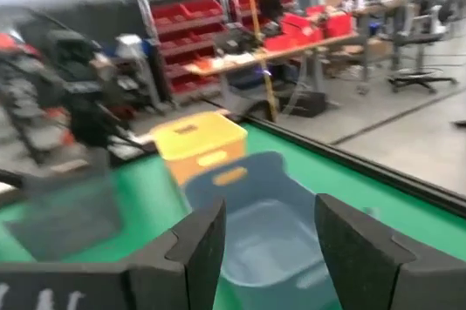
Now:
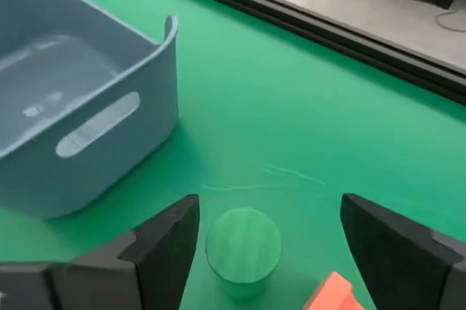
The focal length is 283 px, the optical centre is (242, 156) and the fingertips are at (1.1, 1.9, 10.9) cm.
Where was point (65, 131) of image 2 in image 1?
[301, 275]
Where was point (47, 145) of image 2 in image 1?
[292, 281]
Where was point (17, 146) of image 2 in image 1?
[281, 280]
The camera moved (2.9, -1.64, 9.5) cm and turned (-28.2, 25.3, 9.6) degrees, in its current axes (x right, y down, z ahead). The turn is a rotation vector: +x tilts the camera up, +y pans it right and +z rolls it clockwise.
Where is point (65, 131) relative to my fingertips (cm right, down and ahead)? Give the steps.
In image 1: (301, 275)
Lens distortion: small
Corrected for the turn = (301, 275) rotated by (28.2, -25.3, -9.6) degrees = (179, 128)
Shift in x = 179 - 65 = 114 px
Pixels from centre = 179 - 242 = -63 px
Depth = (focal length · move right - pixels from centre · move ahead) / shift = (283 · 2.9 - (-63) · 9.5) / 114 = (820.7 - (-598.5)) / 114 = 1419.2 / 114 = 12.4 cm
Right of the camera = (x - centre x) · depth / focal length = (65 - 242) · 12.4 / 283 = -7.8 cm
Down from the camera = (y - centre y) · depth / focal length = (131 - 156) · 12.4 / 283 = -1.1 cm
Offset = (right, down, depth) - fingertips = (-7.8, -1.1, 12.4) - (1.1, 1.9, 10.9) = (-8.9, -3.0, 1.5) cm
Would closing now pinch that exact spot? no
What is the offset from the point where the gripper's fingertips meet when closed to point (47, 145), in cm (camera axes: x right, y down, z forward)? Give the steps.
In image 1: (292, 281)
Lens distortion: small
Corrected for the turn = (292, 281) rotated by (28.2, -25.3, -9.6) degrees = (171, 135)
Shift in x = 171 - 47 = 124 px
Pixels from centre = 171 - 242 = -71 px
Depth = (focal length · move right - pixels from centre · move ahead) / shift = (283 · 2.9 - (-71) · 9.5) / 124 = (820.7 - (-674.5)) / 124 = 1495.2 / 124 = 12.1 cm
Right of the camera = (x - centre x) · depth / focal length = (47 - 242) · 12.1 / 283 = -8.3 cm
Down from the camera = (y - centre y) · depth / focal length = (145 - 156) · 12.1 / 283 = -0.5 cm
Offset = (right, down, depth) - fingertips = (-8.3, -0.5, 12.1) - (1.1, 1.9, 10.9) = (-9.4, -2.4, 1.2) cm
Would closing now pinch that exact spot? no
